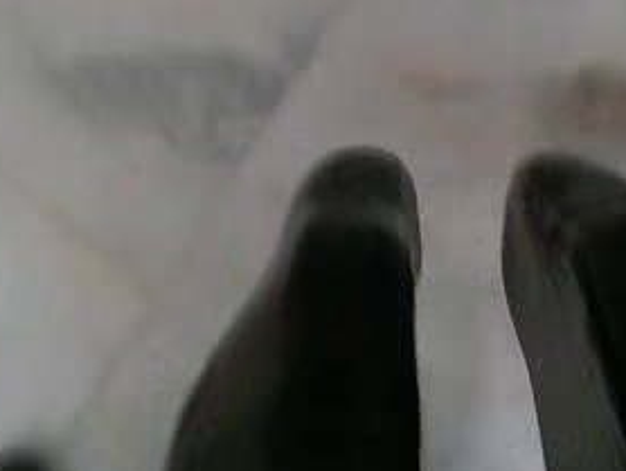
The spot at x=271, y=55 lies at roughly 0.69m from the camera.
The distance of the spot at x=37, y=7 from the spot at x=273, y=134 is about 0.23m.
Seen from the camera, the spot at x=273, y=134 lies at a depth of 0.69m.
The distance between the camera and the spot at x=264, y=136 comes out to 0.69m.
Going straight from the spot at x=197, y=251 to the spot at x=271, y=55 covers 0.16m.
